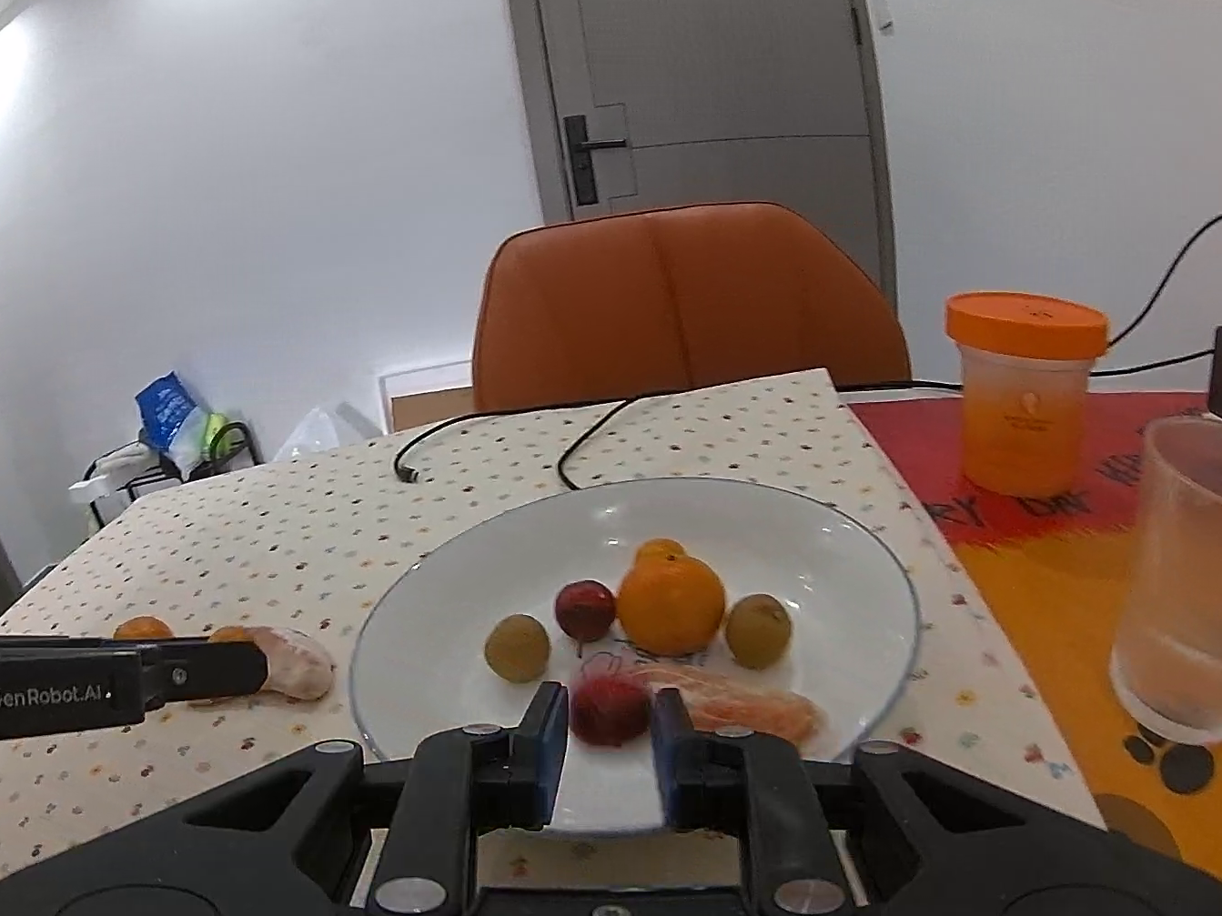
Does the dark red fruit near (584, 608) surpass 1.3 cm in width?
yes
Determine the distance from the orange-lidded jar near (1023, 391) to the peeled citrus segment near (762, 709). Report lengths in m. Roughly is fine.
The orange-lidded jar near (1023, 391) and the peeled citrus segment near (762, 709) sit about 0.25 m from each other.
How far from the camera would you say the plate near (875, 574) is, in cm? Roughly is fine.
From the viewpoint of this photo, the plate near (875, 574) is 25 cm away.
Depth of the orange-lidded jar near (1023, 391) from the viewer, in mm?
The range from the camera to the orange-lidded jar near (1023, 391) is 318 mm.
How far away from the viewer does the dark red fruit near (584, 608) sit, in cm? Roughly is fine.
From the lens, the dark red fruit near (584, 608) is about 27 cm away.
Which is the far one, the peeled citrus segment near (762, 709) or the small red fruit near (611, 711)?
Checking the peeled citrus segment near (762, 709) against the small red fruit near (611, 711), the farther from the camera turns out to be the peeled citrus segment.
